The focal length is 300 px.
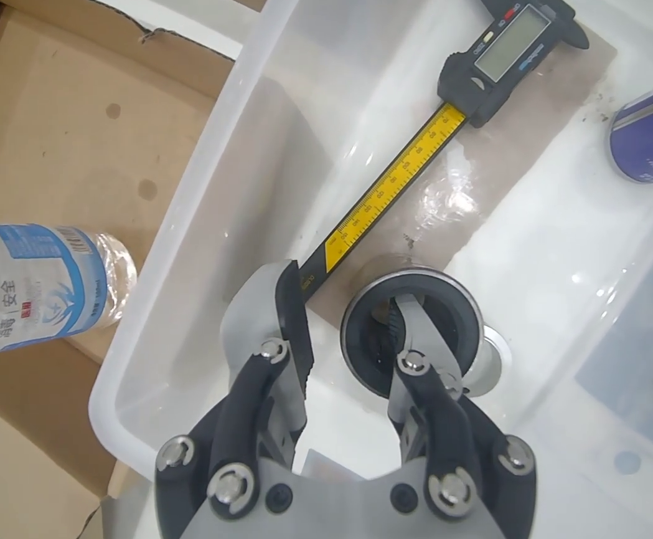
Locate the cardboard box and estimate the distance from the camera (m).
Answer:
(74,133), 0.206 m

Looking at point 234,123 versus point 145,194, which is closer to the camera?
point 234,123

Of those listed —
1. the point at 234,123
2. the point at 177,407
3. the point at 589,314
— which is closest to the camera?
the point at 234,123

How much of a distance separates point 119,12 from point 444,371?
7.55 inches

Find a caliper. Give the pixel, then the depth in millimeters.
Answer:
(422, 143), 156 millimeters

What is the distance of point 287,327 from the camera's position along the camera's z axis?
0.105 m

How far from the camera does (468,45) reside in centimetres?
15.6

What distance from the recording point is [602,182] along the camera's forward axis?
14.8cm

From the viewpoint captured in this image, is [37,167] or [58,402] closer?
[58,402]

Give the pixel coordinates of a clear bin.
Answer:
[211, 151]

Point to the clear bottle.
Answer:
[36,288]

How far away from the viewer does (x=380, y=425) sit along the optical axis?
0.586ft

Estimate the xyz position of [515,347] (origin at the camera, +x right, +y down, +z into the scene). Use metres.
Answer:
(0.107, 0.044, 0.161)

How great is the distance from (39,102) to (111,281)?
0.152m

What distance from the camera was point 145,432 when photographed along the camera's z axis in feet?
0.341

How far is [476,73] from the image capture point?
0.142 meters

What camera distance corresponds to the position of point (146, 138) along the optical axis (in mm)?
196

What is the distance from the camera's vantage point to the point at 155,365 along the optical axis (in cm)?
11.3

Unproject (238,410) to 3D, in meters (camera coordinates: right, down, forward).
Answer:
(-0.023, 0.037, 0.077)

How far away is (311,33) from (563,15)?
13.9 centimetres

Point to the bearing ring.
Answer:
[460, 314]

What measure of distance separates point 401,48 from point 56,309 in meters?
0.225
